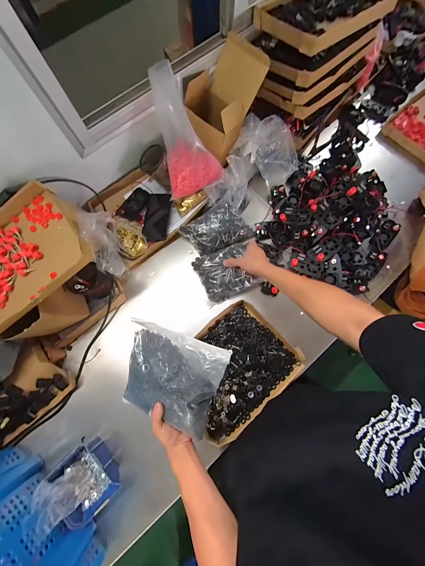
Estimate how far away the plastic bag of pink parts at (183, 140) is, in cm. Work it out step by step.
Opposite edges: (165, 60), (191, 195)
Actual size: about 37.6 cm
Apparent size = sqrt((191 - 165)^2 + (195 - 60)^2) = 137 px
Focal length: about 220 px
Depth = focal length * actual size / apparent size = 220 * 37.6 / 137 = 60.4 cm
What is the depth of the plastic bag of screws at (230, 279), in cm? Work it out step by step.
Opposite edges: (191, 264), (249, 242)
Actual size: about 18.3 cm
Apparent size = sqrt((249 - 191)^2 + (264 - 242)^2) = 62 px
Depth = focal length * actual size / apparent size = 220 * 18.3 / 62 = 64.9 cm
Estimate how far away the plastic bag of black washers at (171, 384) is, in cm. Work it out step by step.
Opposite edges: (131, 321), (231, 355)
Actual size: about 21.7 cm
Apparent size = sqrt((231 - 131)^2 + (355 - 321)^2) = 106 px
Depth = focal length * actual size / apparent size = 220 * 21.7 / 106 = 45.0 cm
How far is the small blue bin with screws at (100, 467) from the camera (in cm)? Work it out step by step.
Opposite edges: (64, 520), (119, 471)
Actual size: about 17.7 cm
Apparent size = sqrt((119 - 64)^2 + (520 - 471)^2) = 74 px
Depth = focal length * actual size / apparent size = 220 * 17.7 / 74 = 52.6 cm
